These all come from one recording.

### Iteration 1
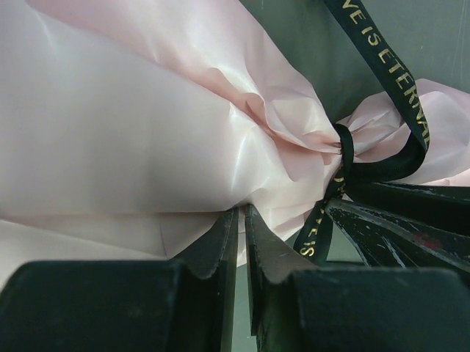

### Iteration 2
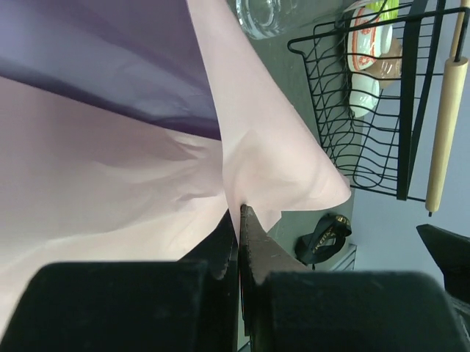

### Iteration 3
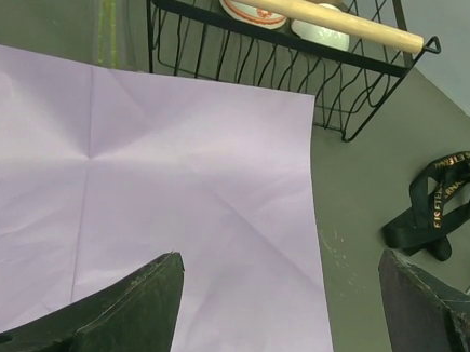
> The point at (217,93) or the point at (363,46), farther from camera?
point at (363,46)
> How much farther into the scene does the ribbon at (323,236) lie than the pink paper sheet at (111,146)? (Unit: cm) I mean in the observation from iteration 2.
39.0
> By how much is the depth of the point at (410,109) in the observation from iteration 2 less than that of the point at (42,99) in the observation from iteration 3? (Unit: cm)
13.3
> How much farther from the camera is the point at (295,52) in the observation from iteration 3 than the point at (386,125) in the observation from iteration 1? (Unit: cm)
52.0
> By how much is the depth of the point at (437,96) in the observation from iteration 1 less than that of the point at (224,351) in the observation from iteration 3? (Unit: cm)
24.2
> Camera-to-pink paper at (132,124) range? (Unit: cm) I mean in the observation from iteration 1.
12.4
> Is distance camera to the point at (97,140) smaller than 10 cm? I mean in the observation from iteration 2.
no
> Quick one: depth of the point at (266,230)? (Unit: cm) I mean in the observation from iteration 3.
49.9
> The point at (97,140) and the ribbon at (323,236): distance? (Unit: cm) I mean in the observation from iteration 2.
51.7
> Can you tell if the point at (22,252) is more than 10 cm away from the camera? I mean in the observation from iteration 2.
yes
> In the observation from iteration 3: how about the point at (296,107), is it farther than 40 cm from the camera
yes
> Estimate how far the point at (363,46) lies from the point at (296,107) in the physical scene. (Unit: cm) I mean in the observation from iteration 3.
27.6
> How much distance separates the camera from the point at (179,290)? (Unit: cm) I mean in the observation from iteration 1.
3.8
